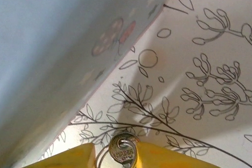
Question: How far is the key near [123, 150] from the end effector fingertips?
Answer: 0.6 cm

